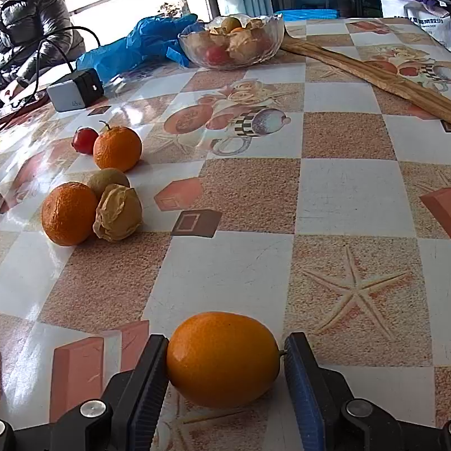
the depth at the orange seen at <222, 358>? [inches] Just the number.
3.9
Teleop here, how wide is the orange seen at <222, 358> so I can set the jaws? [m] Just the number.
0.036
